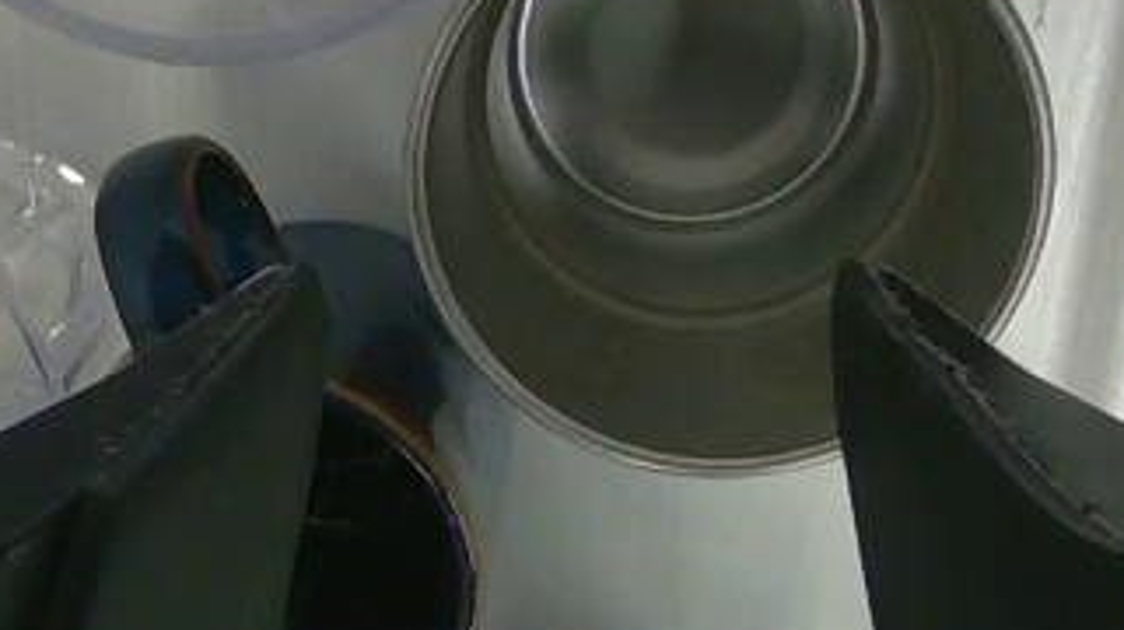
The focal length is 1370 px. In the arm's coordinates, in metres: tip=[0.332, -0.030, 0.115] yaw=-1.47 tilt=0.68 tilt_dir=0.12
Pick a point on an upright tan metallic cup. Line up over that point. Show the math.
Upright tan metallic cup: pixel (730, 162)
Where the gripper would land: (587, 133)
Offset right in the picture ~ 0.026 m
Offset up in the picture ~ -0.006 m
Picture right, in the arm's axes = (cos(yaw), sin(yaw)) = (cos(-1.47), sin(-1.47)) = (0.101, -0.995)
Picture up, in the arm's axes = (-sin(yaw), cos(yaw)) = (0.995, 0.101)
Move = offset right * picture right + offset up * picture up = 0.026 * (0.101, -0.995) + (-0.006) * (0.995, 0.101) = (-0.003, -0.026) m
New position = tip + move = (0.332, -0.030) + (-0.003, -0.026) = (0.329, -0.056) m
Distance to move = sqrt((-0.003)**2 + (-0.026)**2) = 0.026 m
Lined up already (within 0.02 m)? 0.026 >= 0.02, so no
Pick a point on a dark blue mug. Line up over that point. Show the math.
Dark blue mug: pixel (369, 516)
Where the gripper would land: (587, 133)
Offset right in the picture ~ -0.029 m
Offset up in the picture ~ -0.042 m
Picture right, in the arm's axes = (cos(yaw), sin(yaw)) = (cos(-1.47), sin(-1.47)) = (0.101, -0.995)
Picture up, in the arm's axes = (-sin(yaw), cos(yaw)) = (0.995, 0.101)
Move = offset right * picture right + offset up * picture up = -0.029 * (0.101, -0.995) + (-0.042) * (0.995, 0.101) = (-0.045, 0.025) m
New position = tip + move = (0.332, -0.030) + (-0.045, 0.025) = (0.287, -0.005) m
Distance to move = sqrt((-0.045)**2 + 0.025**2) = 0.051 m
Lined up already (within 0.02 m)? 0.051 >= 0.02, so no
